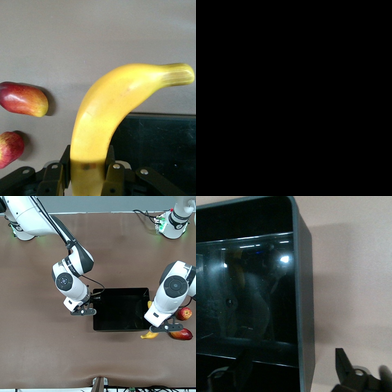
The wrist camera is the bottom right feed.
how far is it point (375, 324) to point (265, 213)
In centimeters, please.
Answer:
roughly 20.7 centimeters
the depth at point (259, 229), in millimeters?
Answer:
roughly 219 millimeters
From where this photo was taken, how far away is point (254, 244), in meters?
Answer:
roughly 0.266 meters
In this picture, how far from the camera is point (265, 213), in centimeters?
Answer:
roughly 16.3 centimeters
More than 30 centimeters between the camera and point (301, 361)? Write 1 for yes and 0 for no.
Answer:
0
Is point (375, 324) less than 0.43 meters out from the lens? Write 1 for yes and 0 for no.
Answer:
1
